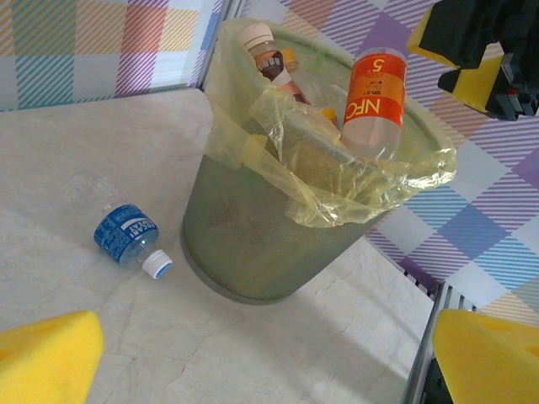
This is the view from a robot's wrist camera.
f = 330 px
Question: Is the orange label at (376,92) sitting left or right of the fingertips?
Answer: right

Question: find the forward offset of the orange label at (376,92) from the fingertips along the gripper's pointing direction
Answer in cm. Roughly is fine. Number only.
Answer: 21

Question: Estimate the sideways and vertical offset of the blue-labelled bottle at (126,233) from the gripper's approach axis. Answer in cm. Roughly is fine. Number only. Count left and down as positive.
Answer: (+16, +13)

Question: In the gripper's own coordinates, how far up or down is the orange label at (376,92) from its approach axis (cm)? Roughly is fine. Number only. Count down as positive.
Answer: -4

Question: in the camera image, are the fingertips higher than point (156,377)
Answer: yes

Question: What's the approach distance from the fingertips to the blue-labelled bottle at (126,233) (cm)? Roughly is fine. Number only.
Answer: 26

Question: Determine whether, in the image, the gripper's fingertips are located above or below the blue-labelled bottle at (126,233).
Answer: below

